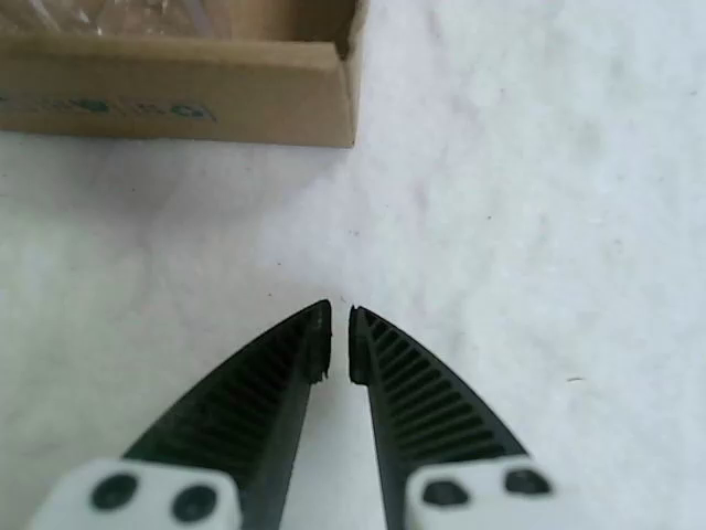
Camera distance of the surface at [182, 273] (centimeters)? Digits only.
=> 17.8
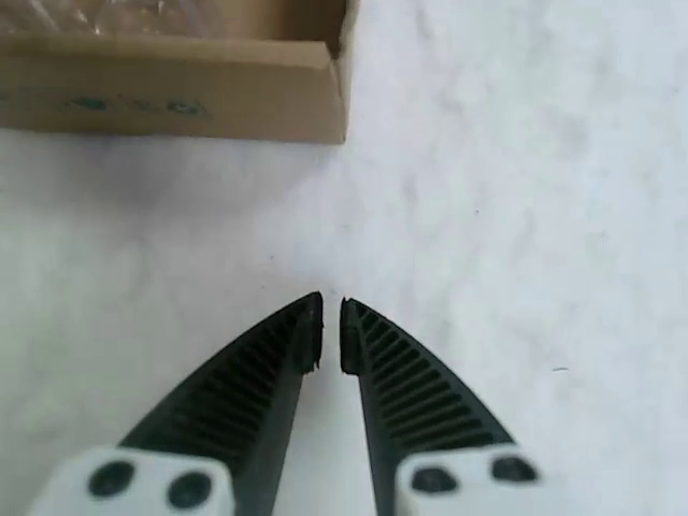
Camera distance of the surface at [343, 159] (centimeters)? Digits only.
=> 17.9
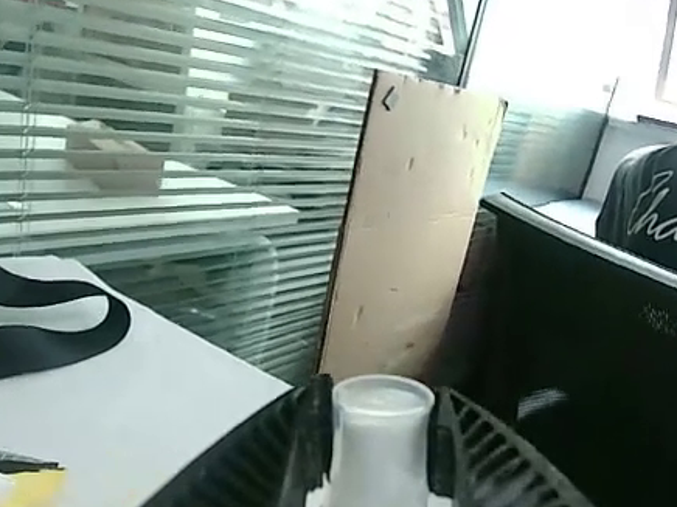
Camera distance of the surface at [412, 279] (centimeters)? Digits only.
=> 138.6
